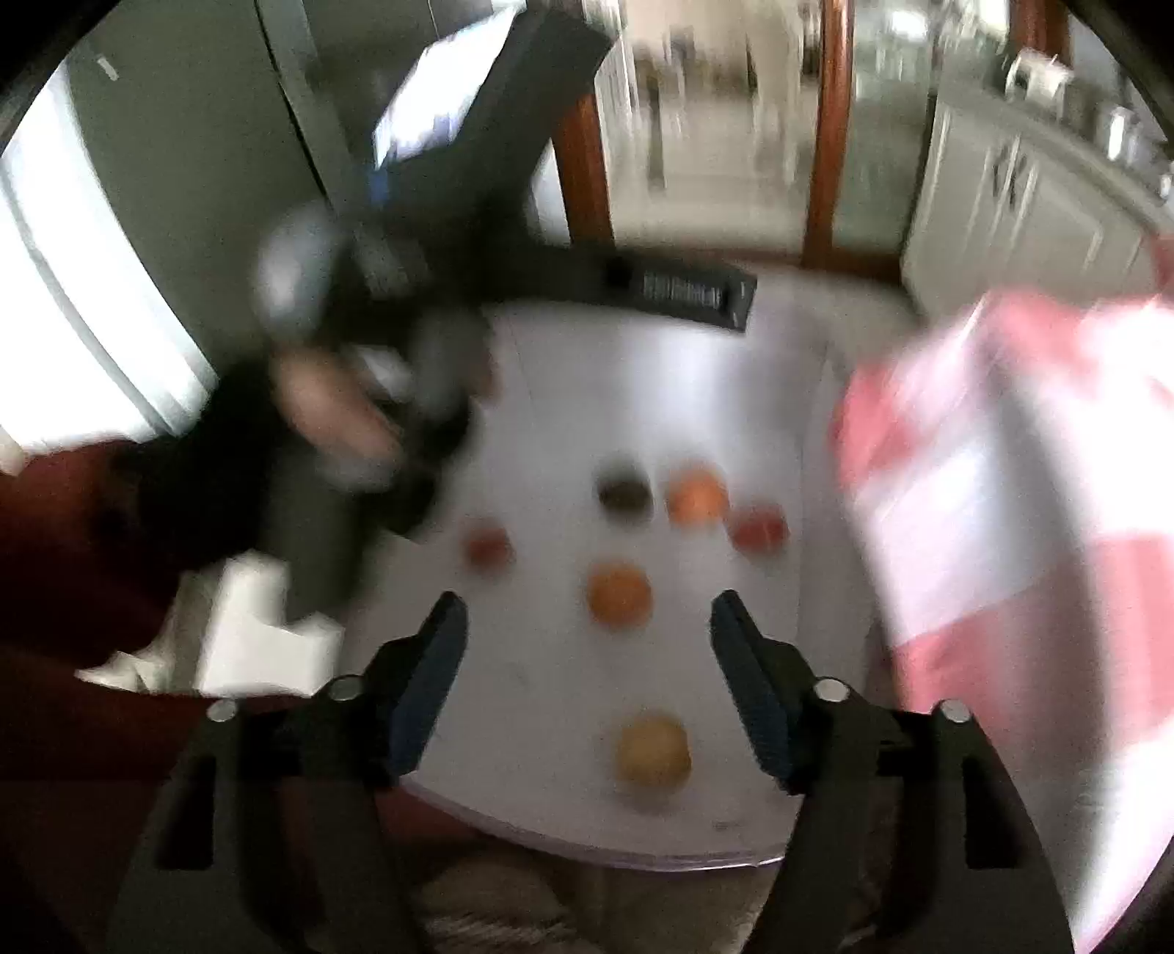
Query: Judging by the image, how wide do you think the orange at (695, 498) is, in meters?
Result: 0.049 m
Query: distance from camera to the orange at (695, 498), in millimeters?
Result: 340 mm
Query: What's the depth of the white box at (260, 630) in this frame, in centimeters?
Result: 31.5 cm
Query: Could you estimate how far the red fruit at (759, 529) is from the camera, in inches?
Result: 12.5 in
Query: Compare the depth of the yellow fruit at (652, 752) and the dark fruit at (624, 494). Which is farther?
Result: the dark fruit
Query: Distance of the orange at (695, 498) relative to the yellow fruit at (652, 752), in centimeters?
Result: 18.7 cm
